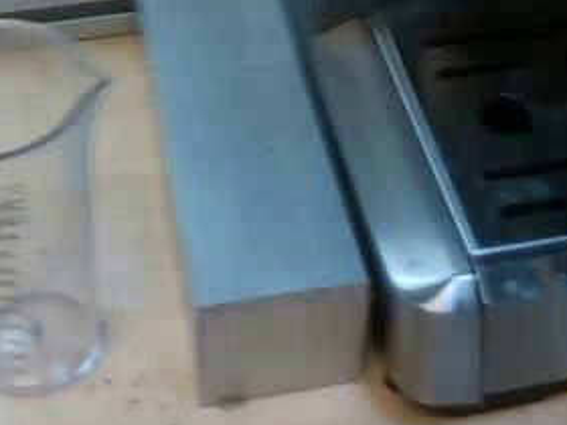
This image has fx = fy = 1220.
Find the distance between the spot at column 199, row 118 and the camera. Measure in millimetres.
Looking through the camera, the spot at column 199, row 118 is about 399 millimetres away.
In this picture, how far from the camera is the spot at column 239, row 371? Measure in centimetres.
The distance from the camera to the spot at column 239, row 371 is 37.3 centimetres.
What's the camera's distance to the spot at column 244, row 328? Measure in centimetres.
The z-distance from the camera to the spot at column 244, row 328 is 35.8 centimetres.
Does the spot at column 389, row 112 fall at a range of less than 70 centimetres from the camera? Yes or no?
yes
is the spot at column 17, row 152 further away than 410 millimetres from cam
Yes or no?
no
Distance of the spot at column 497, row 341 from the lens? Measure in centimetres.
Seen from the camera, the spot at column 497, row 341 lies at a depth of 35.6 centimetres.
